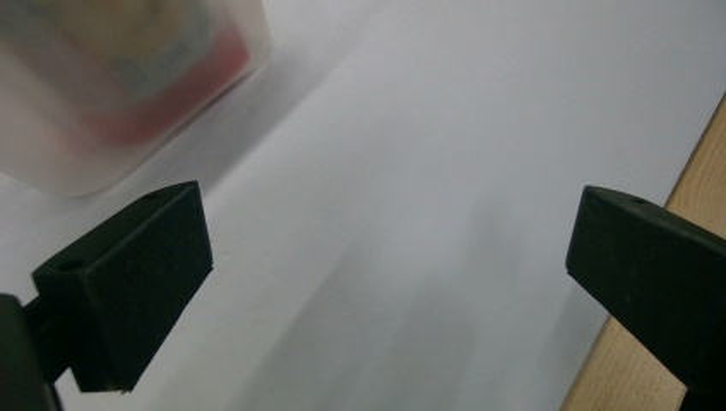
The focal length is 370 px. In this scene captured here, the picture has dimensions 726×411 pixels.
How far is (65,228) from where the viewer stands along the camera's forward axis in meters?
0.163

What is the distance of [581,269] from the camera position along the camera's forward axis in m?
0.089

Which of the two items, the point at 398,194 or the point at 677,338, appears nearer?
the point at 677,338

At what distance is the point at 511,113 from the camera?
0.167 meters

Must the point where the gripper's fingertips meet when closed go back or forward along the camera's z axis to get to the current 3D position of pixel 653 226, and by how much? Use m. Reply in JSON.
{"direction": "back", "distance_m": 0.042}

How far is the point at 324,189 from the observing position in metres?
0.158

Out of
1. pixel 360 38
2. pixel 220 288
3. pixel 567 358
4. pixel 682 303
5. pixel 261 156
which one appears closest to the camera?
pixel 682 303

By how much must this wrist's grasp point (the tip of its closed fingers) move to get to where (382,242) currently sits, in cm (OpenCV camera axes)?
(-0.2, 1.2, 3.2)

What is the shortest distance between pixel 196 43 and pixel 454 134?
118 mm

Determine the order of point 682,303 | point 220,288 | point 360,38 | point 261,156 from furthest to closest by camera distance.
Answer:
point 360,38, point 261,156, point 220,288, point 682,303

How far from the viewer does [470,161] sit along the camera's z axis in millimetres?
157

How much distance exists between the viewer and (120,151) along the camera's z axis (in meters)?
0.160

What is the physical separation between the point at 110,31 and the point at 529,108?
0.557ft

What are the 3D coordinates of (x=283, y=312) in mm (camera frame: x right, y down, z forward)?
(-29, 39, 134)

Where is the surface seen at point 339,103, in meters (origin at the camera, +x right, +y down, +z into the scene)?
(-0.011, -0.050, 0.182)

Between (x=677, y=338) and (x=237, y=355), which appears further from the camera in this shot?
(x=237, y=355)

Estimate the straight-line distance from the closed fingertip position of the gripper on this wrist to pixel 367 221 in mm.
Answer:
38

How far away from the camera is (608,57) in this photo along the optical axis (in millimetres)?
178

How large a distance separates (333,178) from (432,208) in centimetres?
4.4

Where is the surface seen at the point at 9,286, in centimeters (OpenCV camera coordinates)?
(-14.6, 3.3, 15.2)

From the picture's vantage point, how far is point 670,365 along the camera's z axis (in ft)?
0.221

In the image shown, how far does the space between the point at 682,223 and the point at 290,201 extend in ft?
0.415

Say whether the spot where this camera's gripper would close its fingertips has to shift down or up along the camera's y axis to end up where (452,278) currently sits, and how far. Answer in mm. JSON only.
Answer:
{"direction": "down", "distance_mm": 24}

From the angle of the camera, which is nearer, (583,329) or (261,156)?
(583,329)

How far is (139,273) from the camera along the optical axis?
0.068m

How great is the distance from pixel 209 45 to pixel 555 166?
157 mm

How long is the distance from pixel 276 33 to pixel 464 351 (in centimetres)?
19.3
